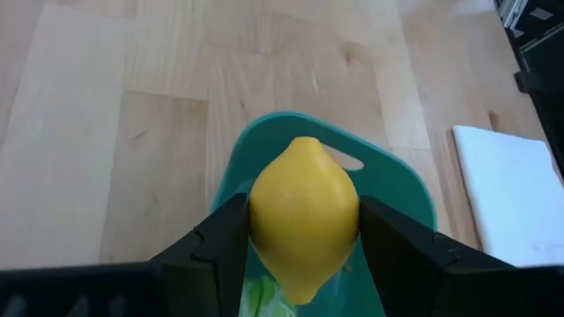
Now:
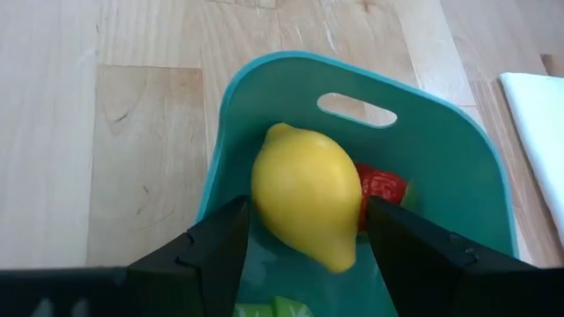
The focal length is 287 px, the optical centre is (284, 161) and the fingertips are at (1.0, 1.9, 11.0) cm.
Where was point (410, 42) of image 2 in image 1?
[381, 92]
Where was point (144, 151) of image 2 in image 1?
[155, 164]
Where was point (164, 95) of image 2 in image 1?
[175, 120]
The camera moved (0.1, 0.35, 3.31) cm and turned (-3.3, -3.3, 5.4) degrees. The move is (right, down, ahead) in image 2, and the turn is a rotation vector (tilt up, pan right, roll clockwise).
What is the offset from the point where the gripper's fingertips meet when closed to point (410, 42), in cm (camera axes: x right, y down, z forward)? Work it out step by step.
Same point in image 1: (381, 92)
Lens distortion: small
Without the rotation = (381, 92) rotated by (3.3, 3.3, -5.4) degrees = (394, 63)
Shift in y = 63 − 42 = 21 px
Pixels from centre = 63 − 161 = -98 px
Depth = (focal length × move down − pixels from centre × move ahead) / shift = (287 × 0.35 − (-98) × 3.31) / 21 = (100.45 − (-324.38)) / 21 = 424.83 / 21 = 20.2 cm
Right of the camera ≈ 9.0 cm
Down from the camera ≈ -8.5 cm
Offset = (right, down, depth) − fingertips = (9.0, -8.5, 20.2) − (1.0, 1.9, 11.0) = (8.0, -10.4, 9.2) cm
Would the fingertips close on that exact spot? no
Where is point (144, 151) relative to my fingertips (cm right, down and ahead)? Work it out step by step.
Same point in image 1: (155, 164)
Lens distortion: small
Without the rotation = (155, 164) rotated by (3.3, 3.3, -5.4) degrees = (174, 159)
Shift in x = 174 − 144 = 30 px
Pixels from centre = 174 − 284 = -110 px
Depth = (focal length × move right − pixels from centre × move ahead) / shift = (287 × 0.1 − (-110) × 3.31) / 30 = (28.7 − (-364.1)) / 30 = 392.8 / 30 = 13.1 cm
Right of the camera = (x − centre x) × depth / focal length = (144 − 284) × 13.1 / 287 = -6.4 cm
Down from the camera = (y − centre y) × depth / focal length = (151 − 161) × 13.1 / 287 = -0.5 cm
Offset = (right, down, depth) − fingertips = (-6.4, -0.5, 13.1) − (1.0, 1.9, 11.0) = (-7.4, -2.4, 2.1) cm
Would the fingertips close on that exact spot? no
